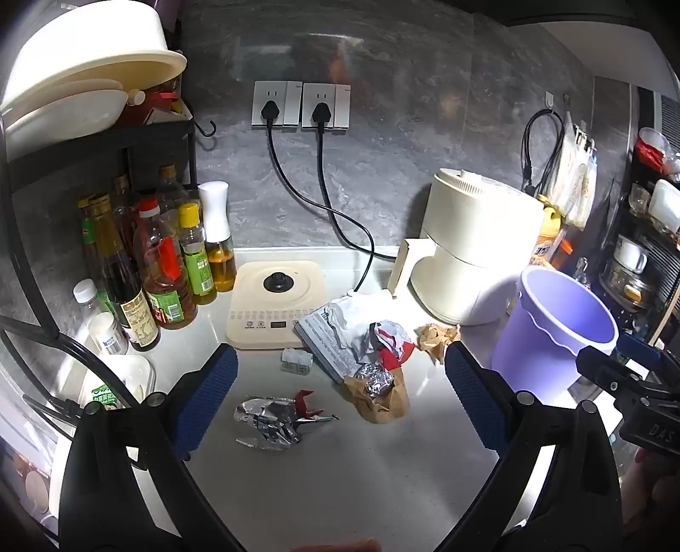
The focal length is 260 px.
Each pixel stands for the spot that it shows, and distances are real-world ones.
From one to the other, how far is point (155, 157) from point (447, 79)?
1.972 feet

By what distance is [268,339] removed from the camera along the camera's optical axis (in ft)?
1.182

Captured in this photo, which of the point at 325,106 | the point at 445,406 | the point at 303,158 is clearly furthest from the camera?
the point at 303,158

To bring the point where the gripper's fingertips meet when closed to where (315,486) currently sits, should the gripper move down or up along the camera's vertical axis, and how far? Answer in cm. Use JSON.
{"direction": "down", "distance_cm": 19.7}

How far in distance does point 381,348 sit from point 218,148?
0.435m

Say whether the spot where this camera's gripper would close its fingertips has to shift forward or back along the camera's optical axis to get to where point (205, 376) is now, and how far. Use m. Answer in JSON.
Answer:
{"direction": "back", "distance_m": 0.052}

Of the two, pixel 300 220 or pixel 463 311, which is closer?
pixel 463 311

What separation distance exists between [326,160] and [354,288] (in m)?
0.259

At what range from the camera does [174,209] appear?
1.192ft

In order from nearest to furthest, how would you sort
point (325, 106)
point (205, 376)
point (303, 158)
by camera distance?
point (205, 376)
point (325, 106)
point (303, 158)

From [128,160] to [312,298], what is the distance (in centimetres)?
46.2

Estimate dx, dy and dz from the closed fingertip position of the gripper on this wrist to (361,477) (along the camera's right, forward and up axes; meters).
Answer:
(0.025, 0.095, -0.194)

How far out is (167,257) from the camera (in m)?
0.326

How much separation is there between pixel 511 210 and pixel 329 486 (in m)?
0.439

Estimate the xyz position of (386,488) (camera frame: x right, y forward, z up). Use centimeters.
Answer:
(5.2, 21.3, -23.9)

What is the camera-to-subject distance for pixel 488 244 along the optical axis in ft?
1.172

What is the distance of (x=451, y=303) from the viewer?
429 mm

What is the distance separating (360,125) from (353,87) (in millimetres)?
79

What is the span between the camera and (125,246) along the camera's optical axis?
12.96 inches

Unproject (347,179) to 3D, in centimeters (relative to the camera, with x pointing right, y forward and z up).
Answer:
(1.6, 49.4, 18.3)

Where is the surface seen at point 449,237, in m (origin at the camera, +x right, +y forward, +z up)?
(0.181, 0.402, 0.058)

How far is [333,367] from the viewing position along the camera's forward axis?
0.330m

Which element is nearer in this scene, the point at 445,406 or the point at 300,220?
the point at 445,406

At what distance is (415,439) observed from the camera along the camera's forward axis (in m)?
0.268

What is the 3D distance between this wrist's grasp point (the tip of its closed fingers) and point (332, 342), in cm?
22.8

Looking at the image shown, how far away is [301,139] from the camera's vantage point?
0.433 m
